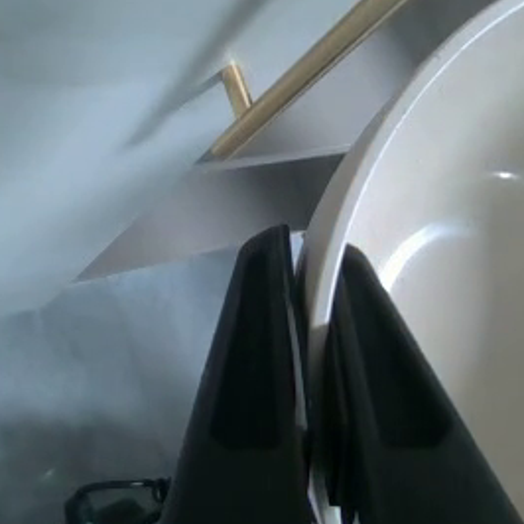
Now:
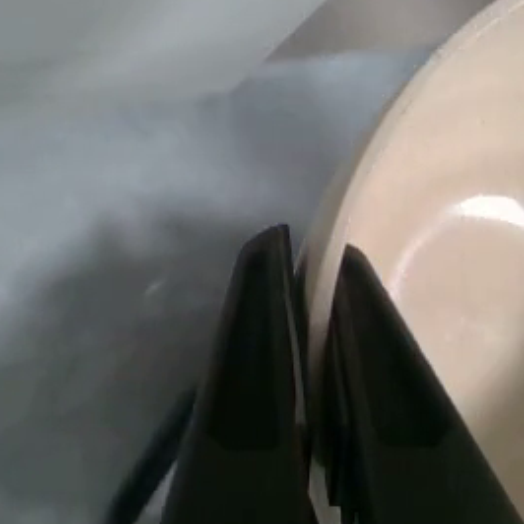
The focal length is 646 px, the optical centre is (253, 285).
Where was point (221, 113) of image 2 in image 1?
[36, 327]
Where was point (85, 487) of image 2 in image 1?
out of view
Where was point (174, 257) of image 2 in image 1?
[0, 463]
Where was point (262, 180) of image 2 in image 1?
[78, 381]
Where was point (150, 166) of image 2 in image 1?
out of view
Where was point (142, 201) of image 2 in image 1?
out of view
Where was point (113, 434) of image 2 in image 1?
out of view
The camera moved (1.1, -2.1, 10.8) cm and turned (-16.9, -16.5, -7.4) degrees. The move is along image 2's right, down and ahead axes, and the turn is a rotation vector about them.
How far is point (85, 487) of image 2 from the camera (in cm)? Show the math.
Same point in image 1: out of view, so can't triangulate
Depth by eye ≈ 68.1 cm
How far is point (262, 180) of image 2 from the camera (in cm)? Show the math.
Same point in image 1: (78, 381)
Lens distortion: small
Without the rotation = (78, 381) rotated by (16.9, 16.5, 7.4) degrees = (270, 177)
Disparity in x = 270 - 262 = 8 px, too small to triangulate
Depth by eye ≈ 69.9 cm
